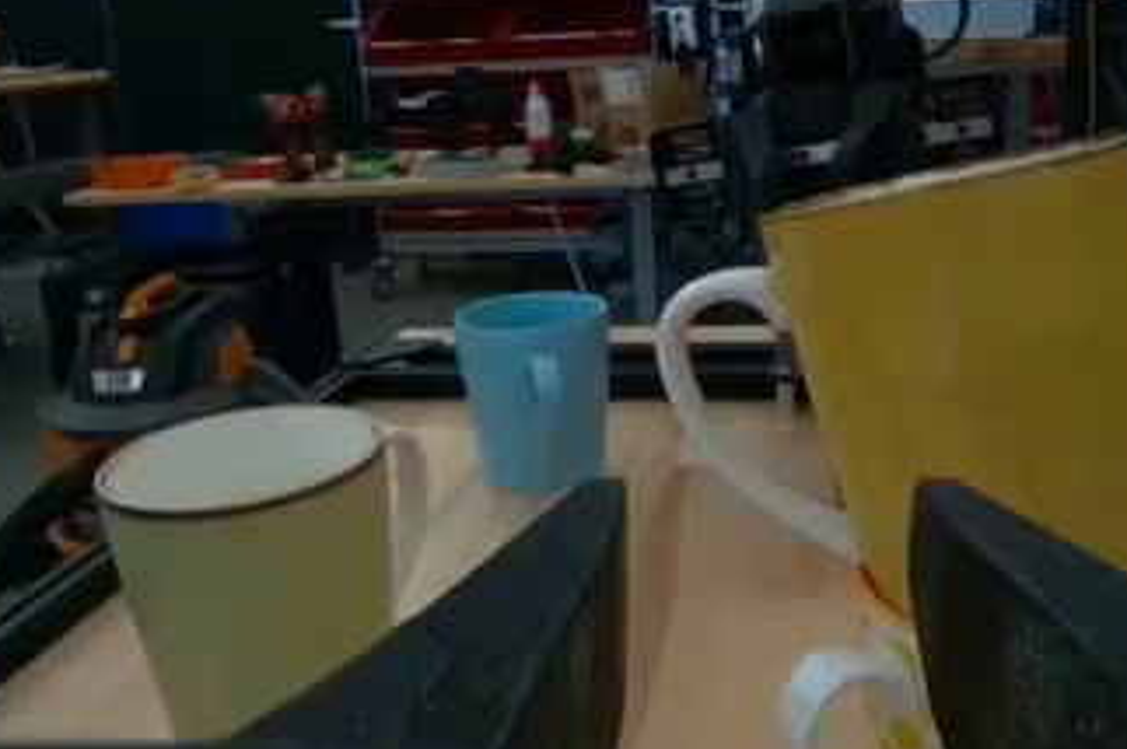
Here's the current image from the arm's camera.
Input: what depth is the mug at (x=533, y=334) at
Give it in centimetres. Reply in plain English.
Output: 60.5 cm, roughly.
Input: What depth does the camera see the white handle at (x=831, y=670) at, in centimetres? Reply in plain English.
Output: Somewhere near 30.0 cm.
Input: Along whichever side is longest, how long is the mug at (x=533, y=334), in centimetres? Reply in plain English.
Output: 11.3 cm.
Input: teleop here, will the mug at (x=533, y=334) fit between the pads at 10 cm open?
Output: yes
